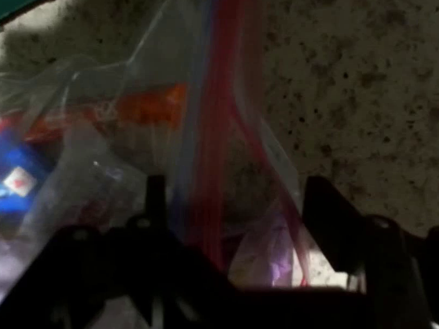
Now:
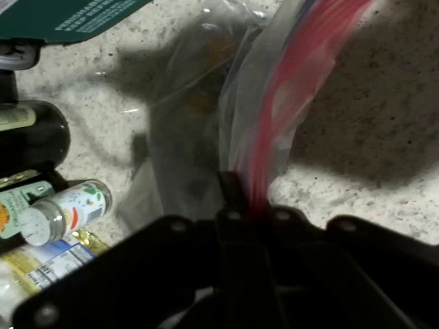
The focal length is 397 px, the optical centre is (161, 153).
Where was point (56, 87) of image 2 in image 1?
out of view
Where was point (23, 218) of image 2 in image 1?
out of view
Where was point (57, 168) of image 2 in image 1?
out of view
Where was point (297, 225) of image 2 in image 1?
on the gripper
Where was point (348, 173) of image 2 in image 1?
out of view
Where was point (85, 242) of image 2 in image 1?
out of view
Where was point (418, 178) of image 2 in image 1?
out of view
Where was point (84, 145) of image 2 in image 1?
out of view
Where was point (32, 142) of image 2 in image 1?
out of view
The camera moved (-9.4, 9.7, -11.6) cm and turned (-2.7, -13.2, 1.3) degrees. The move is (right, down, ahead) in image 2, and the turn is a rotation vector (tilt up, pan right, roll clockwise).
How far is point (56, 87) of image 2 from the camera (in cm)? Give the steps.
Match in image 1: out of view, so can't triangulate
Depth ~ 46.4 cm
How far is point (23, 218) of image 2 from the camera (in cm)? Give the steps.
Match in image 1: out of view, so can't triangulate
Depth ~ 39.0 cm
